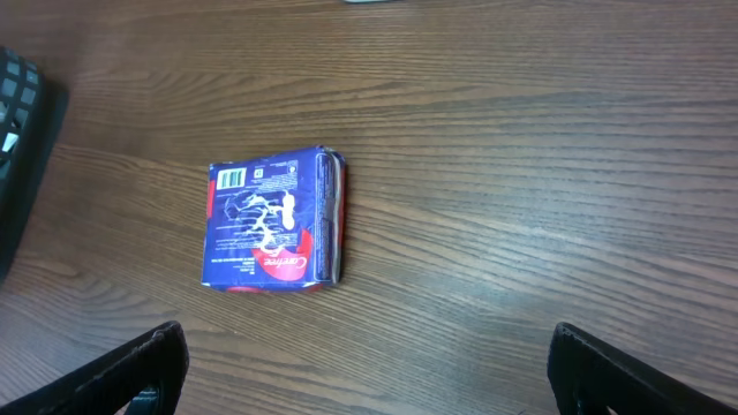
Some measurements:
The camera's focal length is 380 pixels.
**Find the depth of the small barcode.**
About 34.7 centimeters.

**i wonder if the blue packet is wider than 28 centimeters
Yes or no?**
No.

